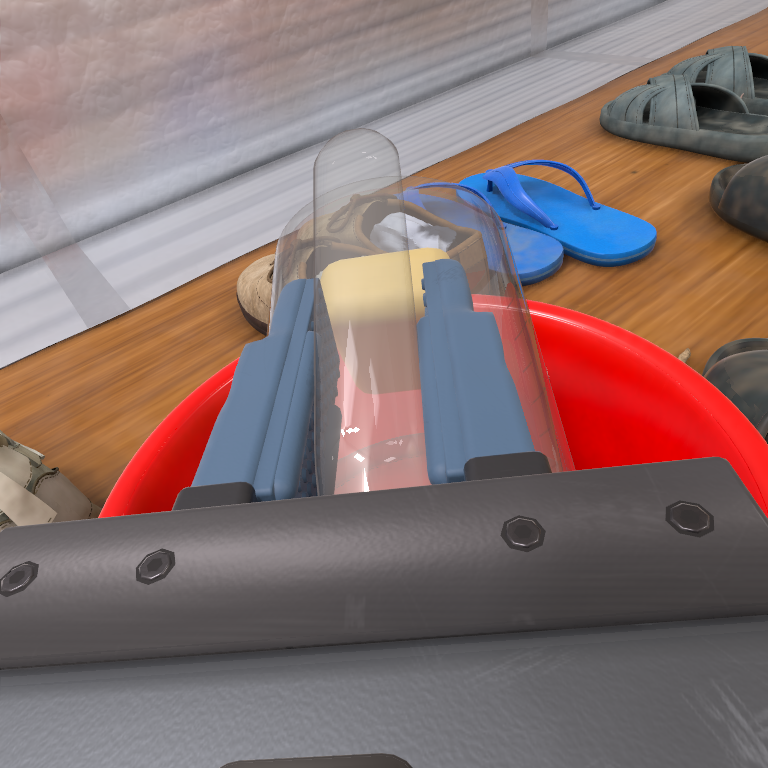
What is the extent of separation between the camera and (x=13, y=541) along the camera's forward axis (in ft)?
0.236

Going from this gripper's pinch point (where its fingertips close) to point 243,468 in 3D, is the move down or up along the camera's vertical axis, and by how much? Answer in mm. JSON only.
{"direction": "down", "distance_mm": 33}

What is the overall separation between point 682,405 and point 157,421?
395 millimetres

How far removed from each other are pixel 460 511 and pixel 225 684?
3.0 cm

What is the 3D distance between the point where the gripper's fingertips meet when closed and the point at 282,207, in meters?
0.656

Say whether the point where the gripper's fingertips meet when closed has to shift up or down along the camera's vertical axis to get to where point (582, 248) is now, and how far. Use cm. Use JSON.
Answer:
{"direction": "up", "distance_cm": 11.3}

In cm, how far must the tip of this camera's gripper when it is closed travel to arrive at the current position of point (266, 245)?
57.1

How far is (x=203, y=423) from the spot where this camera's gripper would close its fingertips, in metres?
0.172

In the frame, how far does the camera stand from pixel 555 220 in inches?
23.01

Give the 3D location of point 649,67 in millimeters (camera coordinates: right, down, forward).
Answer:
(471, -561, 967)

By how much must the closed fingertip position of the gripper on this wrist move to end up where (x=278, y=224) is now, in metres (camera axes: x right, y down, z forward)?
(-0.137, -0.190, 0.563)

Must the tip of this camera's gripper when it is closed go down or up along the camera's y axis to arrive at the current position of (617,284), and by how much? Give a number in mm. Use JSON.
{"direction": "up", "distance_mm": 73}

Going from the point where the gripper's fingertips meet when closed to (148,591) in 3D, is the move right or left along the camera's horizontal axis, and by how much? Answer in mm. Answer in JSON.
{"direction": "left", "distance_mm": 25}

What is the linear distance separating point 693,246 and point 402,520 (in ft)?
1.891

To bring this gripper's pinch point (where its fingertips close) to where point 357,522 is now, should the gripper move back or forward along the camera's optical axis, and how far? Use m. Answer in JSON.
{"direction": "back", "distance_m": 0.087}

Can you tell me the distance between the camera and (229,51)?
2.560 ft

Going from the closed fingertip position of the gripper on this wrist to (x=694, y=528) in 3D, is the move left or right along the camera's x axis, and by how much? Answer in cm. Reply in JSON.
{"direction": "right", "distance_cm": 3.4}

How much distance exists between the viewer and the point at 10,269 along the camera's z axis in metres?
0.743

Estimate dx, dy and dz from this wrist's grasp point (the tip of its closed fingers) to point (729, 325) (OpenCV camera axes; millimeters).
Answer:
(282, -28, 289)

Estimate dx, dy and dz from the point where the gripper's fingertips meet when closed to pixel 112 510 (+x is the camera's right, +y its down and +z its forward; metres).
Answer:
(-0.119, 0.076, 0.089)
